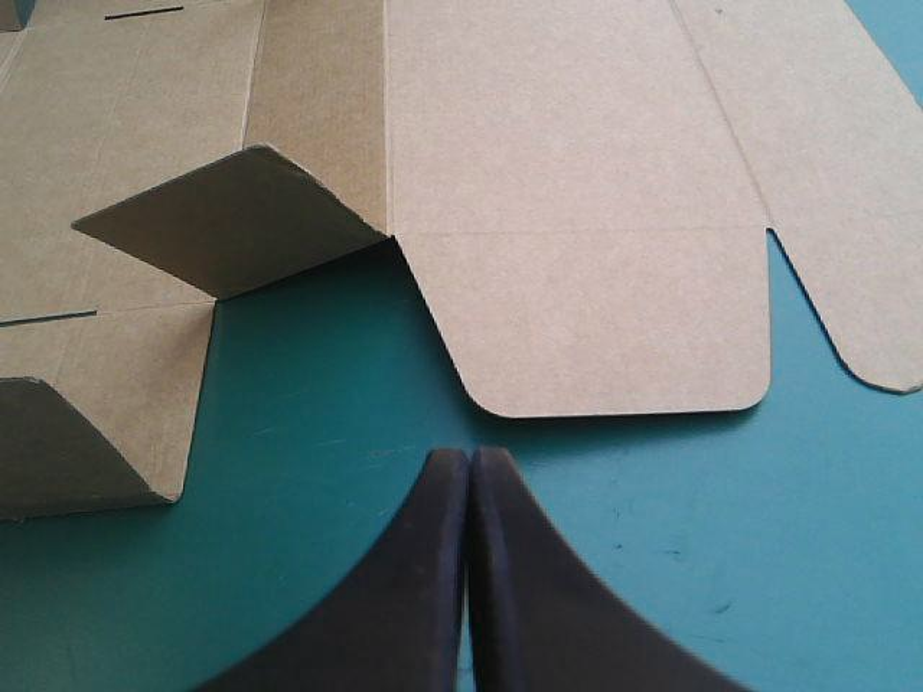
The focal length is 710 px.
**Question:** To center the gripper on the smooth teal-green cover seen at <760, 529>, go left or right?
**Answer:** right

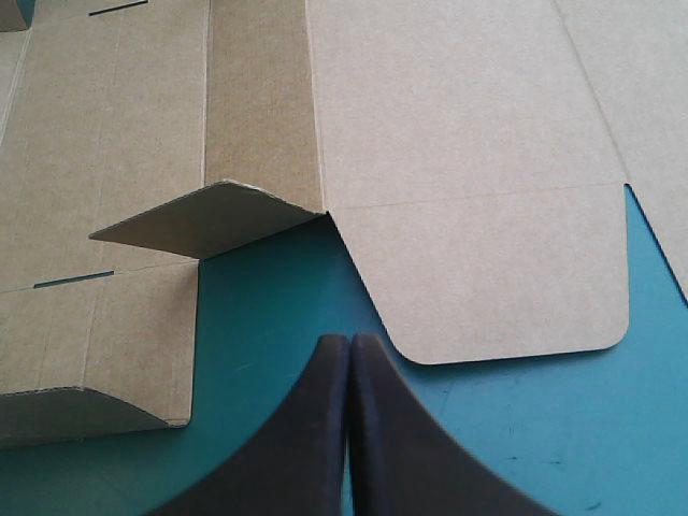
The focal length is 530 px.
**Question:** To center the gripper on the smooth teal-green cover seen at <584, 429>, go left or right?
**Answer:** right

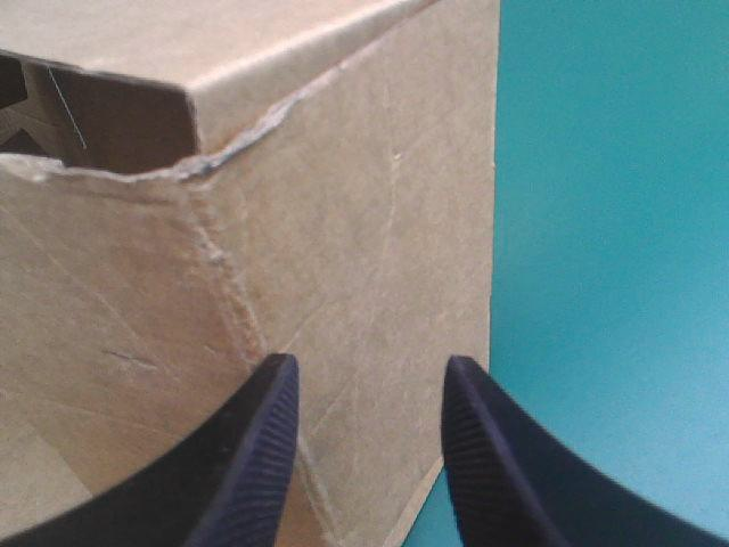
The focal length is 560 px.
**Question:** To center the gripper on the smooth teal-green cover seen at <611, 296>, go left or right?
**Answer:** right

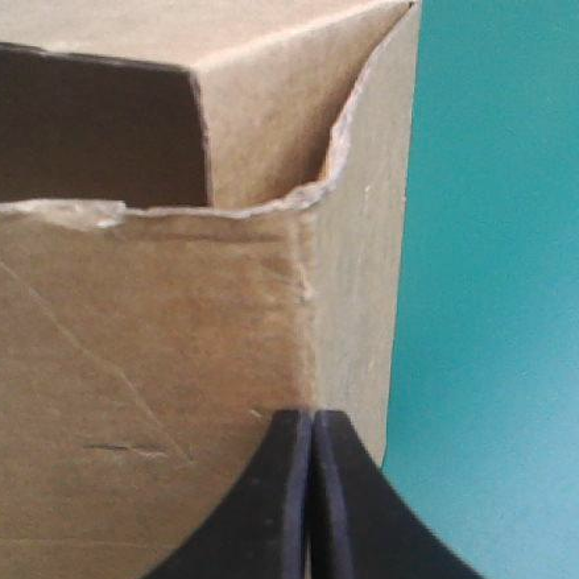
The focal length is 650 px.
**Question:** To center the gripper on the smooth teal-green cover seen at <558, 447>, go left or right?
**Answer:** right

